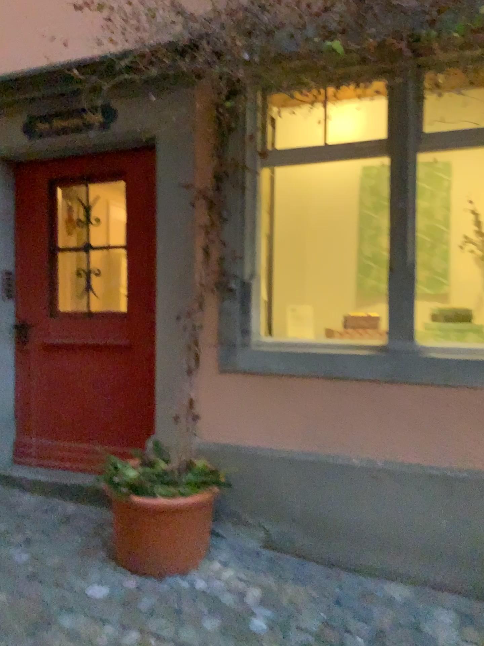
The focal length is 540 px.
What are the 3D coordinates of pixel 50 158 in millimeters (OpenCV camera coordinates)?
(-1178, -969, 3338)

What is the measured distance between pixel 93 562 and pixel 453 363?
71.4 inches

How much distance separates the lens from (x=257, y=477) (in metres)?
2.65

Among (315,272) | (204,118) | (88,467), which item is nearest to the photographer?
(204,118)

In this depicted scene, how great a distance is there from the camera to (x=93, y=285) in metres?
4.60

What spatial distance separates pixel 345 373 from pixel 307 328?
842 mm

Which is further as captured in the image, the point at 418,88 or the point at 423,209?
the point at 423,209

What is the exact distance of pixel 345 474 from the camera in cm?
249

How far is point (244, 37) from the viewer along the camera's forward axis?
8.20 feet

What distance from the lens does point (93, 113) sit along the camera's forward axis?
2.88m

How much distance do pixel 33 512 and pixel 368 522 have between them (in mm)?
1737

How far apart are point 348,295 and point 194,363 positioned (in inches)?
44.6

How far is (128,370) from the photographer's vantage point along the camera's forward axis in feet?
10.3

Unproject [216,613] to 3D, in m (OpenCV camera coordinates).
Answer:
(-0.09, 1.15, 2.08)

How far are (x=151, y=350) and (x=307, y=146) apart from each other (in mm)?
1437

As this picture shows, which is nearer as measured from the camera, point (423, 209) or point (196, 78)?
point (196, 78)

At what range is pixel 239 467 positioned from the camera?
2.68 meters

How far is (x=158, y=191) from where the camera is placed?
2.94m

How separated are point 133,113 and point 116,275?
6.28ft

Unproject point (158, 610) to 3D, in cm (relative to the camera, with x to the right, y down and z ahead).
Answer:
(-31, 112, 206)

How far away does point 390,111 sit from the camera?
2.54 meters

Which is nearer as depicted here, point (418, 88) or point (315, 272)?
point (418, 88)

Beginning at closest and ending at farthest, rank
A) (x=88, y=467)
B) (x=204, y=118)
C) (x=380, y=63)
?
(x=380, y=63) → (x=204, y=118) → (x=88, y=467)
